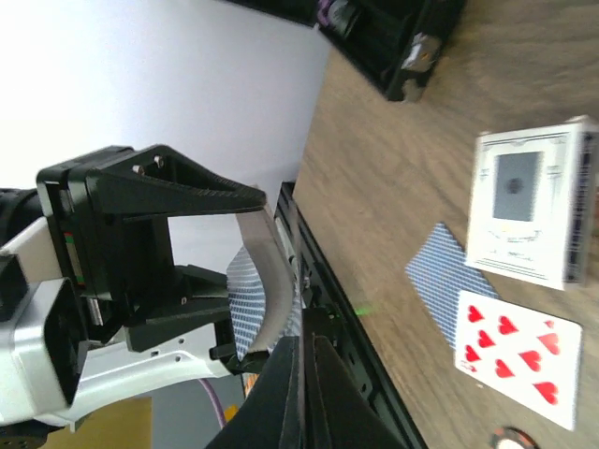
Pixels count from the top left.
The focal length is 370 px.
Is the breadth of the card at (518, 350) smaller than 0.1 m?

yep

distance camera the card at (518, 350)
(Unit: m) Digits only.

0.233

